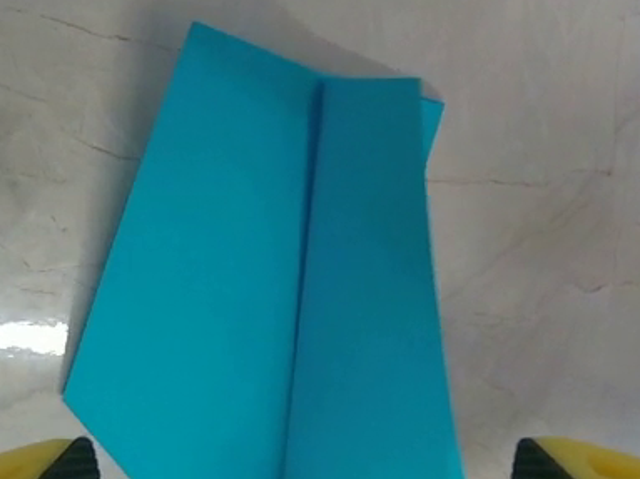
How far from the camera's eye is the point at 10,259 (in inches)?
5.17

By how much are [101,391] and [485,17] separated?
0.140 m

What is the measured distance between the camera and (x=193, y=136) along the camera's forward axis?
0.142 m

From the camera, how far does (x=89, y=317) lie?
14.5 centimetres

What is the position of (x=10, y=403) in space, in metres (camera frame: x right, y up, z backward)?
(-0.069, -0.036, -0.143)

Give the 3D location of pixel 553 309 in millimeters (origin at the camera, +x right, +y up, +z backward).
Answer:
(92, -28, -262)

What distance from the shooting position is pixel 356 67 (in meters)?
0.162

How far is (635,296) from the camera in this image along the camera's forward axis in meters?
0.300

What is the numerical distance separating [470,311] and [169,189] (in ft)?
0.413

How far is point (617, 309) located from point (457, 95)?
6.24 inches

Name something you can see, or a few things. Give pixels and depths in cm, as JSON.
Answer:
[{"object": "paper", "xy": [276, 322], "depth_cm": 17.1}]

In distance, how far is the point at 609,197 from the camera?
0.254 meters

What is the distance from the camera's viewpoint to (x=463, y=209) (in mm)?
207

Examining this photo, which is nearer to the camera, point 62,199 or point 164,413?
point 62,199

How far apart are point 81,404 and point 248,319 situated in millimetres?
44

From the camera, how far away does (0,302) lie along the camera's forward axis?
0.133 metres

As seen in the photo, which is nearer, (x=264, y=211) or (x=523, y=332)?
(x=264, y=211)
